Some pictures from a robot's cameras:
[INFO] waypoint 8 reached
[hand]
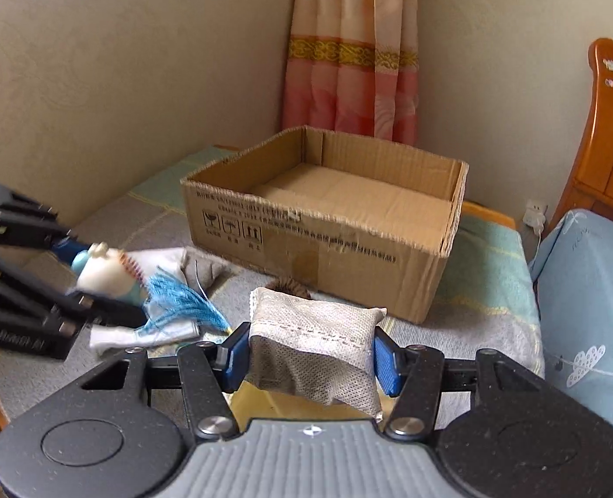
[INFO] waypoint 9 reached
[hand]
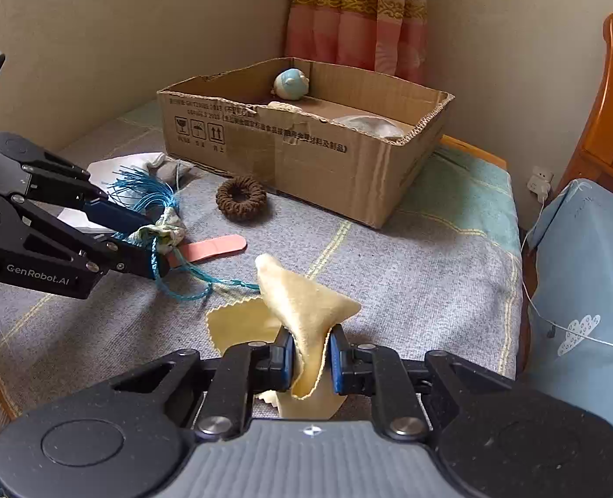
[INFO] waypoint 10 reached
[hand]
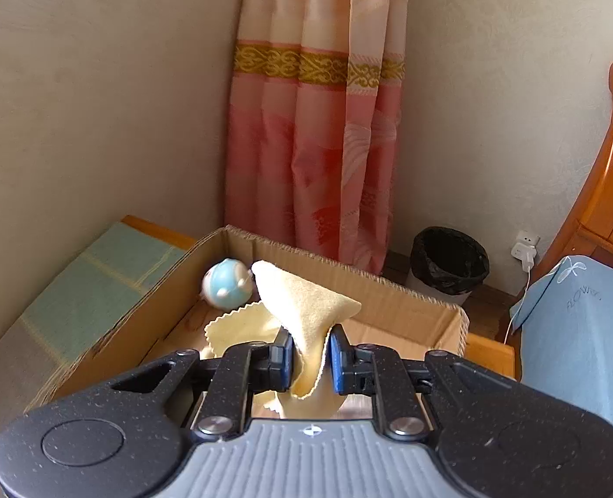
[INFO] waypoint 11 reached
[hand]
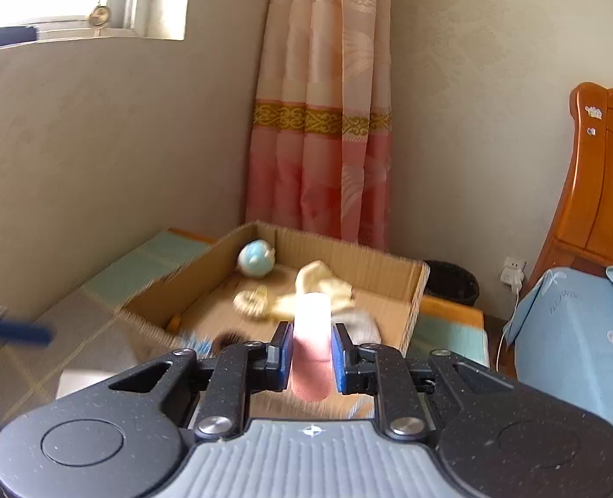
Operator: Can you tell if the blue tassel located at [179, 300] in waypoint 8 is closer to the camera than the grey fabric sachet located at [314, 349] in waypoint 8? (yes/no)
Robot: No.
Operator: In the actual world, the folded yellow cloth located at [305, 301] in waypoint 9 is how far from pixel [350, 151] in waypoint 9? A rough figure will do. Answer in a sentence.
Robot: The distance separating the folded yellow cloth located at [305, 301] in waypoint 9 and pixel [350, 151] in waypoint 9 is roughly 5 in.
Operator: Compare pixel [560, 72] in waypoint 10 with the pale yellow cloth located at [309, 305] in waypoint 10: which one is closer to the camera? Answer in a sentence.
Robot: Of the two, pixel [560, 72] in waypoint 10 and the pale yellow cloth located at [309, 305] in waypoint 10, the one nearest the camera is the pale yellow cloth located at [309, 305] in waypoint 10.
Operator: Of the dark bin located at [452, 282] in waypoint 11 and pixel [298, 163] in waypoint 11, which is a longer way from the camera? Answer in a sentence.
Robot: Depth comparison of the dark bin located at [452, 282] in waypoint 11 and pixel [298, 163] in waypoint 11: the farther is the dark bin located at [452, 282] in waypoint 11.
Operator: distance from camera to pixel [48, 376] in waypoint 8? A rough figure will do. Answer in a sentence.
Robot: The image puts pixel [48, 376] in waypoint 8 at a depth of 8 in.
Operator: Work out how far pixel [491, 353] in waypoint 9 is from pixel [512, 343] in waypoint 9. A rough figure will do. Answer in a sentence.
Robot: Measured in 3D, the distance from pixel [491, 353] in waypoint 9 to pixel [512, 343] in waypoint 9 is 1 in.
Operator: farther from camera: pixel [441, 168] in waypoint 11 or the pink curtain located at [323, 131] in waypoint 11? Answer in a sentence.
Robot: Between pixel [441, 168] in waypoint 11 and the pink curtain located at [323, 131] in waypoint 11, the more distant from the lens is pixel [441, 168] in waypoint 11.
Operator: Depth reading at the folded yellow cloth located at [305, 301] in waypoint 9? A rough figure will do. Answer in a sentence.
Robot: The folded yellow cloth located at [305, 301] in waypoint 9 lies at roughly 5 in from the camera.
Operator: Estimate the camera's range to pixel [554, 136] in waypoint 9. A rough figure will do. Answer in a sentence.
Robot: In camera coordinates, pixel [554, 136] in waypoint 9 has a depth of 34 in.
